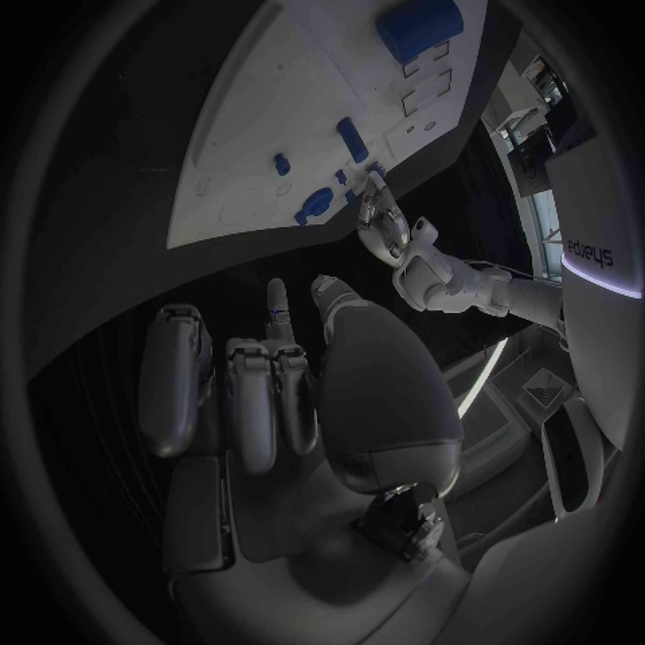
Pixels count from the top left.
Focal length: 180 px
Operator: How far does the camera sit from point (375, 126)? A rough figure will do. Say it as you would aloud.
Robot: one hundred seventy-seven millimetres
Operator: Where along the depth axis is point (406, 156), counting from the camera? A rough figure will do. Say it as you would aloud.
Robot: two hundred ninety-three millimetres
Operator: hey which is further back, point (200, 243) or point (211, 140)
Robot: point (200, 243)
